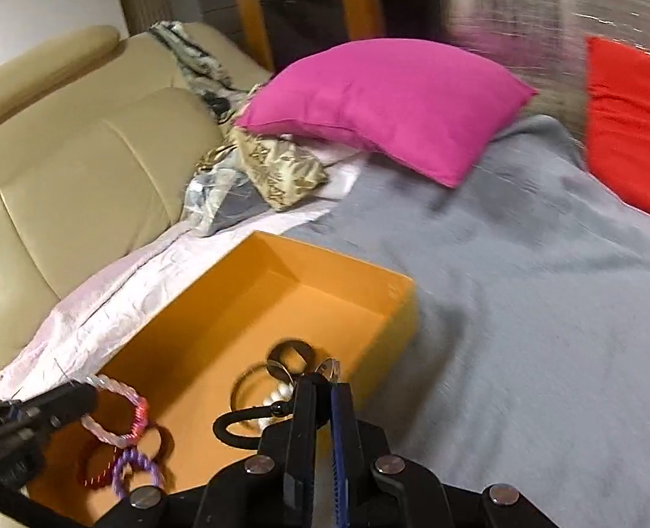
Depth reading at pixel (289, 310)? 0.376 m
So how far away from us is pixel (573, 258) in this picture? 0.367 m
Not the pixel distance, the real one: how far is pixel (380, 174) from pixel (573, 258)? 0.296 m
Of pixel (222, 12) and pixel (512, 282), which has the smaller depth? Pixel (512, 282)
How far off is pixel (439, 443) from whoever took this picture? 0.242 m
